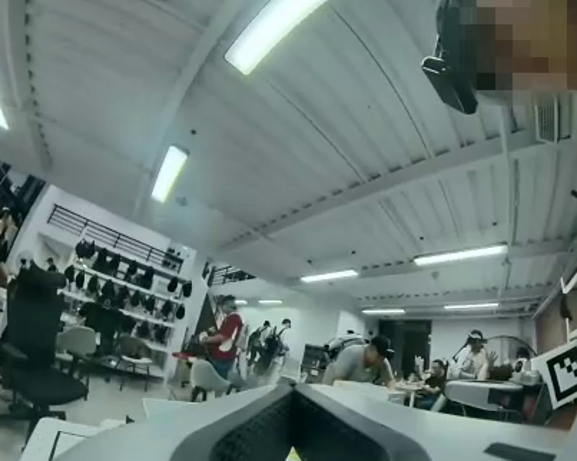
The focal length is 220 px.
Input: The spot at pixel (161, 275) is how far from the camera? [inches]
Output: ~127.0 inches
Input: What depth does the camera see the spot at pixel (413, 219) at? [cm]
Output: ~272.7 centimetres
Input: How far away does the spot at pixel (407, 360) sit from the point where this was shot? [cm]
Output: ~408.7 centimetres
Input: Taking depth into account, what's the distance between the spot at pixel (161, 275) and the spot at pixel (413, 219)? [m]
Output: ~3.929 metres
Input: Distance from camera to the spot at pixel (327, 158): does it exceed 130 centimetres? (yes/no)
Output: yes
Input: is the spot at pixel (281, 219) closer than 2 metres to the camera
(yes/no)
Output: no
